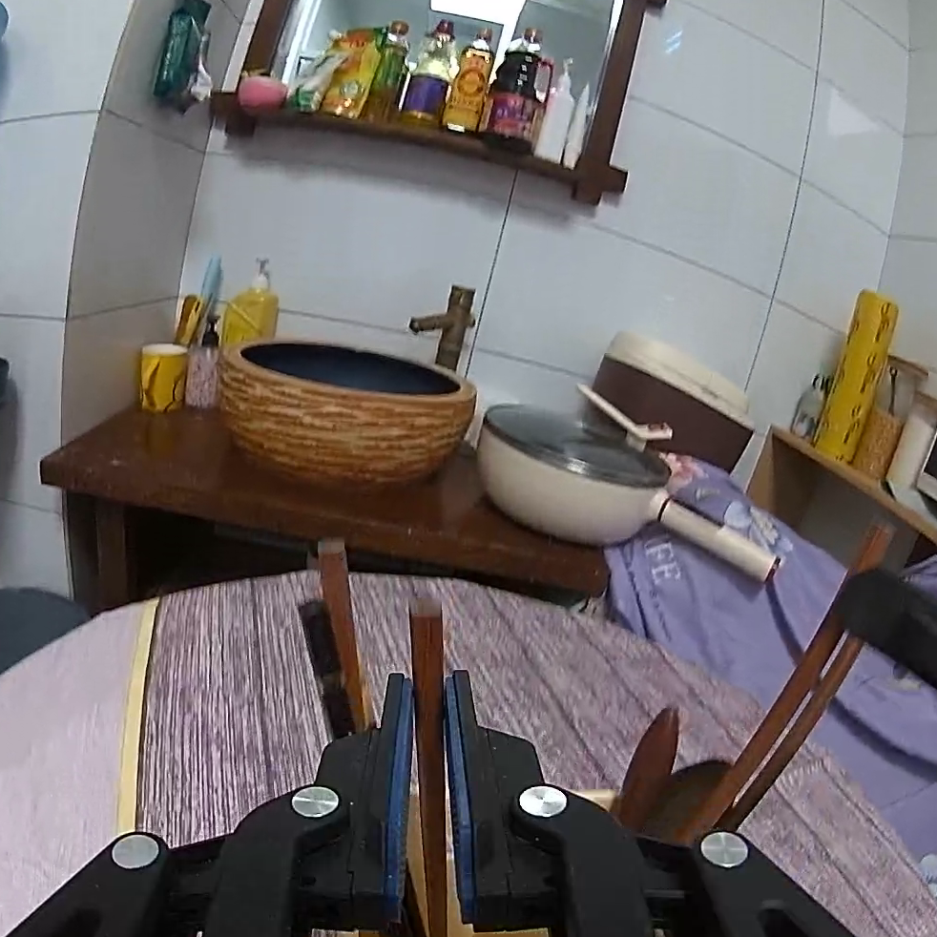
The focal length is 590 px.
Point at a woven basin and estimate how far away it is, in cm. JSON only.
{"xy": [313, 410], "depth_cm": 69.1}
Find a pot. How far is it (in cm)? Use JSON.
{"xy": [567, 479], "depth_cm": 71.8}
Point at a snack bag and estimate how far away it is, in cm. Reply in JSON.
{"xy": [344, 100], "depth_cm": 78.9}
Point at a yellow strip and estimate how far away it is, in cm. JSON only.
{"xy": [148, 613], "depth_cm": 44.5}
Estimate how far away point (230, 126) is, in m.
0.850
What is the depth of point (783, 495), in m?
1.175
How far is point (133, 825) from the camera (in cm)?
28.0
